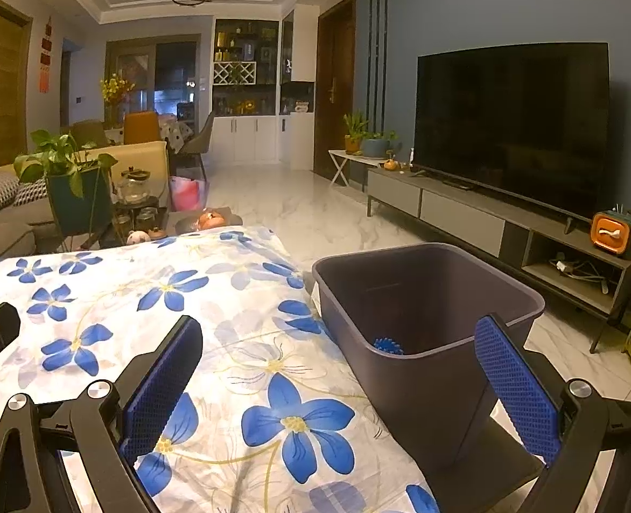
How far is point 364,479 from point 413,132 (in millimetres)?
2679

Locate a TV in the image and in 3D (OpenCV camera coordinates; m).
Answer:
[511, 118], at (1.024, -0.710, 1.414)

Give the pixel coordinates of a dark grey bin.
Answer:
[425,306]

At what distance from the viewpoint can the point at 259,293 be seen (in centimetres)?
40.9

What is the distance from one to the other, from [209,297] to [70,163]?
53.5cm

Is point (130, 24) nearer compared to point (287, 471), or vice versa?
point (287, 471)

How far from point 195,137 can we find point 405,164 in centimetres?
238.2

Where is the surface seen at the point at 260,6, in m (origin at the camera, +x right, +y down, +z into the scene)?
(-0.918, -3.771, 3.997)

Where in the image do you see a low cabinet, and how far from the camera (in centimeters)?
(500, 220), 137.4 centimeters

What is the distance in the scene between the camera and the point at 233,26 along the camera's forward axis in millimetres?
4092

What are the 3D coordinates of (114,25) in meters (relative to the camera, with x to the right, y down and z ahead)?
(-3.113, -3.330, 3.395)

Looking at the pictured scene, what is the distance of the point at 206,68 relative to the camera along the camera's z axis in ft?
13.968

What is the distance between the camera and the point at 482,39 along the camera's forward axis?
5.191ft

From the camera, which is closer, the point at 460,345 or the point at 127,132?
the point at 460,345

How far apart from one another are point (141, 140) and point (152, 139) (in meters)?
0.116

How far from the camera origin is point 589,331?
1.045 metres

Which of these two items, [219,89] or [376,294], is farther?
[219,89]

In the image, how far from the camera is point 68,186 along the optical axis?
600 millimetres

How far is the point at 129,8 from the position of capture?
3.271 metres

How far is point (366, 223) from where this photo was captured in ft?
7.996
